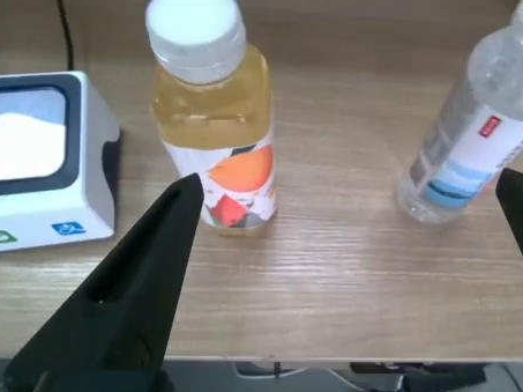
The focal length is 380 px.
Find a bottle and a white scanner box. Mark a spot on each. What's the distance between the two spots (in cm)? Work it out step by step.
Bottle: at (210, 110), depth ≈ 18.2 cm
White scanner box: at (36, 134), depth ≈ 27.3 cm
Difference across the image ≈ 15.3 cm
Depth difference = 27.3 - 18.2 = 9.1 cm
Straight-line distance = √(difference across the image² + depth difference²) = √(15.3² + 9.1²) = 17.8 cm
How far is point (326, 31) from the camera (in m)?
0.427
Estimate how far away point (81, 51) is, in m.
0.376
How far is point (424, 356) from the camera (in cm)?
29.7
